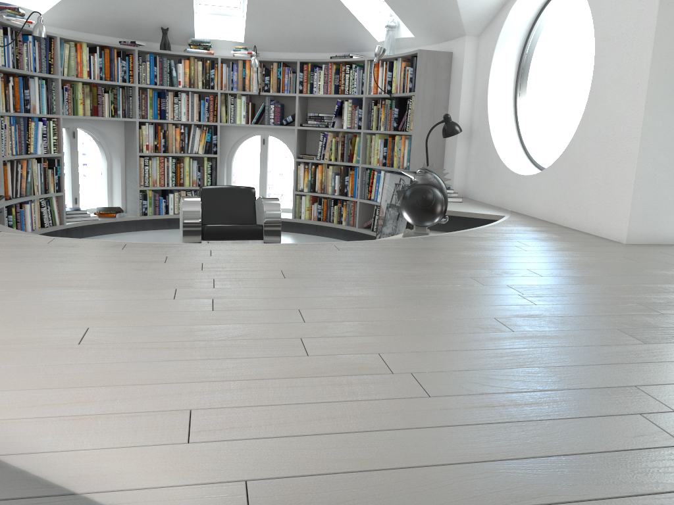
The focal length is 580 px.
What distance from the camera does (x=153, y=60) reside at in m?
6.57

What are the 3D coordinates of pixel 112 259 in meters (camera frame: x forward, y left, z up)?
(2.45, 0.94, -0.10)

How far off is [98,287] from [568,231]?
2.94 m

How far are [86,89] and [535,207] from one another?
466 centimetres

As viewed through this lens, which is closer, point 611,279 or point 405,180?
point 611,279

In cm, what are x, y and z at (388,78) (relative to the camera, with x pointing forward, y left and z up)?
(611, -53, 164)

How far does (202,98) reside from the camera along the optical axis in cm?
714

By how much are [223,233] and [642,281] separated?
3.27 meters

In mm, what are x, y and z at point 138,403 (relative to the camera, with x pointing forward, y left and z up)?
(1219, 415, -352)

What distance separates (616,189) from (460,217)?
126 centimetres

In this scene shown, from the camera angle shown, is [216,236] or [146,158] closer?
[216,236]

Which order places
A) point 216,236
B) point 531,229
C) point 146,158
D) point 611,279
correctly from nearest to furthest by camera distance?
point 611,279 → point 531,229 → point 216,236 → point 146,158

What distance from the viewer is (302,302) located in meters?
1.97

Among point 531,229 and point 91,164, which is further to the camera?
point 91,164

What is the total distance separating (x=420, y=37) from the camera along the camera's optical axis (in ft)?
19.5

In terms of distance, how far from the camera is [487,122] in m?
5.16

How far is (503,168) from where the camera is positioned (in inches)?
192

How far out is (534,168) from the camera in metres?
4.82

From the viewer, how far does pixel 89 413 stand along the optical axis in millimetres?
1168

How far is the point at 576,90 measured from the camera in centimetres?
2883

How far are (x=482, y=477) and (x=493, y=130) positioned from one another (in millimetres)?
4445

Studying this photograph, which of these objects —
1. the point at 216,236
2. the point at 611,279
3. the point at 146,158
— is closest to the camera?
the point at 611,279

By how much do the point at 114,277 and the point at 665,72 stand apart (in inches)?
122
